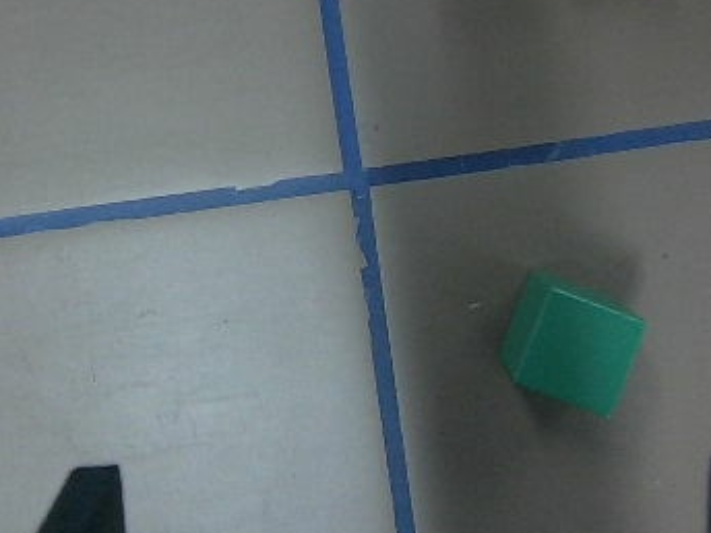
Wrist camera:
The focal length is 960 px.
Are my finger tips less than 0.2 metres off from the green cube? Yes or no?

no

